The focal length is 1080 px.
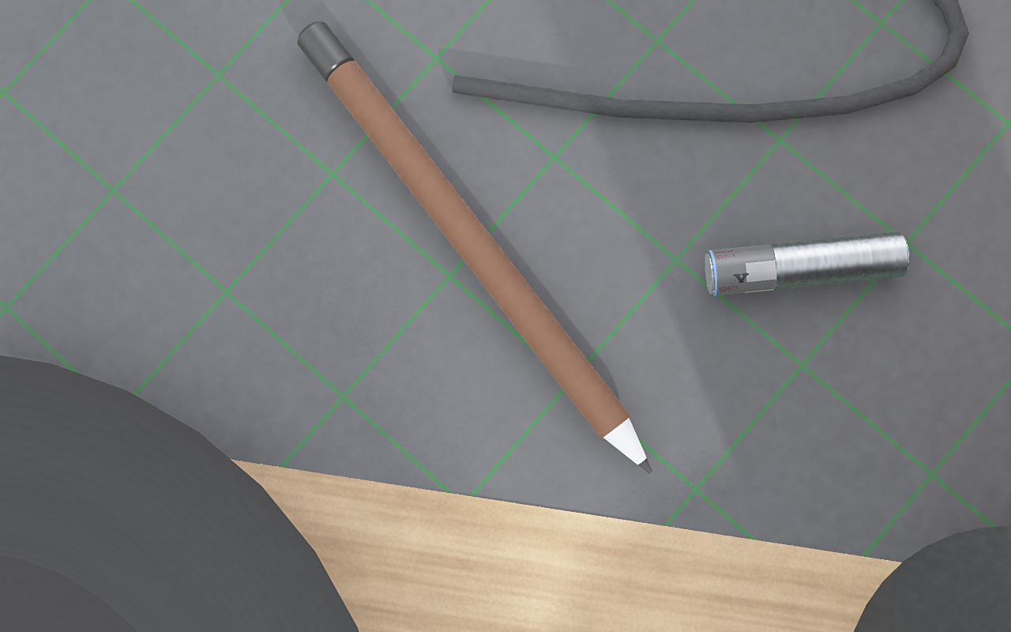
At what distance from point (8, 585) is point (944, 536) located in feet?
0.699

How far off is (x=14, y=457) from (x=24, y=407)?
0.012m

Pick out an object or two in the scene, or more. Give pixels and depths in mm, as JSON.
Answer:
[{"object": "battery", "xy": [806, 263], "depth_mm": 241}]

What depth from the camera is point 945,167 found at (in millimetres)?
253

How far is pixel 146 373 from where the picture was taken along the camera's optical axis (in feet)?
0.837

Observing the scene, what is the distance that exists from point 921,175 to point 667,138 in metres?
0.060

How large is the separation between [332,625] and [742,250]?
122 millimetres

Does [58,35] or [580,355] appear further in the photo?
[58,35]

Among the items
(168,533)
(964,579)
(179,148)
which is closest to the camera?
(964,579)

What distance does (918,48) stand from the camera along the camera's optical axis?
0.256 metres

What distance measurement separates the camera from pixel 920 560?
0.773 feet

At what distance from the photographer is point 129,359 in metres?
0.256

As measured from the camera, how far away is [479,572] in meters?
0.246

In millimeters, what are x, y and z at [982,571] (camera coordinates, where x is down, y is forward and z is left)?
(49, 206, -91)

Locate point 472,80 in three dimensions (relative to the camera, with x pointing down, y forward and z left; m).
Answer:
(-0.056, 0.256, 0.008)

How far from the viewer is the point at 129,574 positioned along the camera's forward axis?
24.2cm

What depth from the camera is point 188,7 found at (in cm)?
26.5
